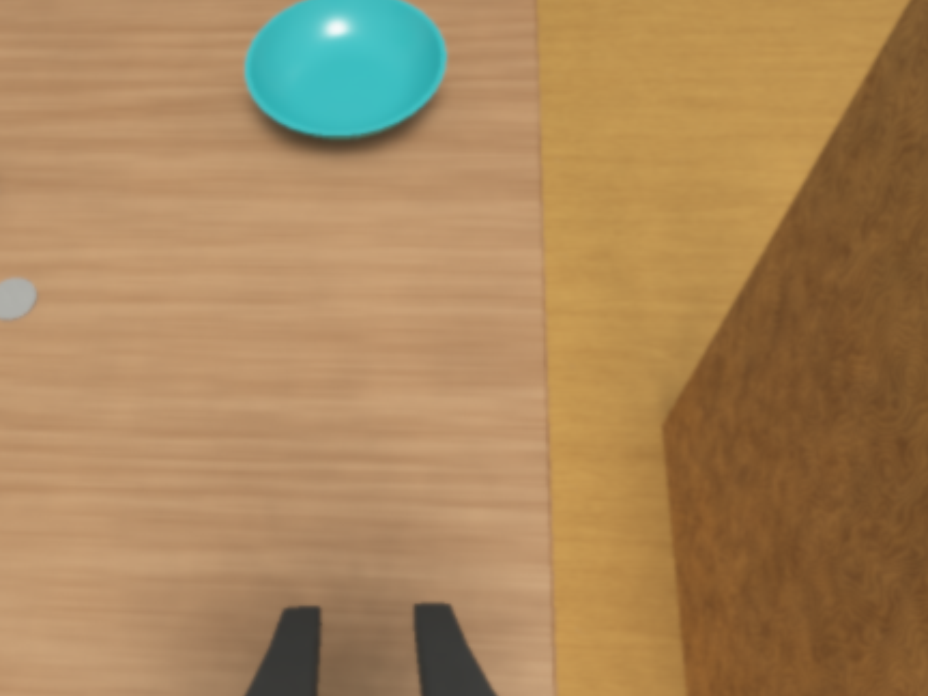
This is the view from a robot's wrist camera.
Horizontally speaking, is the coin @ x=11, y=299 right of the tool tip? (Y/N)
N
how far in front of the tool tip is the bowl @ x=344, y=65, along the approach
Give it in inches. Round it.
16 in more.
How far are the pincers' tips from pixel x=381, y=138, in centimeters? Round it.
Roughly 37 cm.
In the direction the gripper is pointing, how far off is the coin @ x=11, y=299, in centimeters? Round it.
Still 30 cm.
